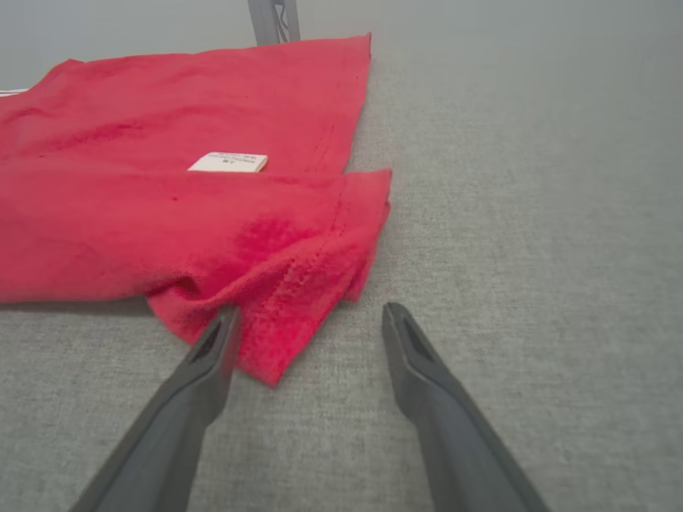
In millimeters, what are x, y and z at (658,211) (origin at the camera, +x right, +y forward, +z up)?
(112, 133, 15)

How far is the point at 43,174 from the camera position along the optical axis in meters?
0.130

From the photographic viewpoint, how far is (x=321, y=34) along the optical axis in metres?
0.558

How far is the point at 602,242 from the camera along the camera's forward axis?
124 mm

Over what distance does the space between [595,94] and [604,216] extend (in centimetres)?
10.0

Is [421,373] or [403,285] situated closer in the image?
[421,373]

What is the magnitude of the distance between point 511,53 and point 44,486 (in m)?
0.312

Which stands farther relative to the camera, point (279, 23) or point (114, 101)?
point (279, 23)

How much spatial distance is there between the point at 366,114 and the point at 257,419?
0.163m

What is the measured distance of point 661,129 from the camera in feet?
0.553

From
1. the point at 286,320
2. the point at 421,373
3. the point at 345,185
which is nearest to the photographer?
the point at 421,373

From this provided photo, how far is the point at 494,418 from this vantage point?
0.086 metres

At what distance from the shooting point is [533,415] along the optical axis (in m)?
0.087

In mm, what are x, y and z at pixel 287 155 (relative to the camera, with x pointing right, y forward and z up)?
(-25, 167, 47)

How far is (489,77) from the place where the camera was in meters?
0.217

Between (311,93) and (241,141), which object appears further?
(311,93)

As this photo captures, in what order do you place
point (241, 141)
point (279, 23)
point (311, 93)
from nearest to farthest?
point (241, 141), point (311, 93), point (279, 23)

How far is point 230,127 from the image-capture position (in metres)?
0.185

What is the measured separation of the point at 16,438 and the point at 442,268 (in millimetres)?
138

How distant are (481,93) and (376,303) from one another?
0.151 meters

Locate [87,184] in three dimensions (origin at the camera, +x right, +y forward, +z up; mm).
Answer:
(-97, 128, 28)

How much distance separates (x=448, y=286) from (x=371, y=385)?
0.041 metres

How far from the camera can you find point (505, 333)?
10.2cm
